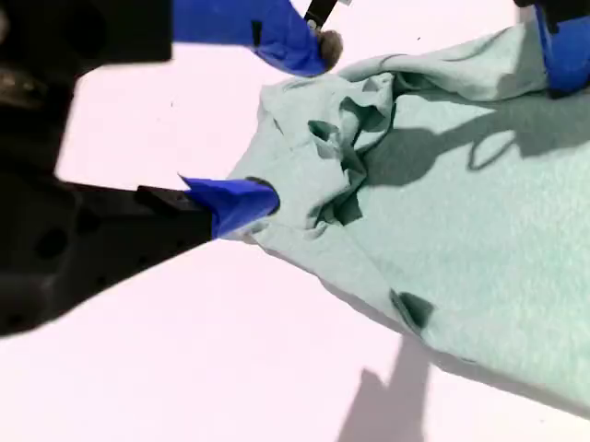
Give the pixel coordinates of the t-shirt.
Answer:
[479, 230]

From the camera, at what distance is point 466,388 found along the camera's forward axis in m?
0.14

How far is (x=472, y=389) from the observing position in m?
0.14

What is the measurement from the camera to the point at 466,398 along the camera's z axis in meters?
0.14

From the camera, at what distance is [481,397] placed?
0.453ft

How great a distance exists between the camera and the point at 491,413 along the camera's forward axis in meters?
0.13

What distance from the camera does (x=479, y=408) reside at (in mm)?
137

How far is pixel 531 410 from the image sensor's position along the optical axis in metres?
0.13
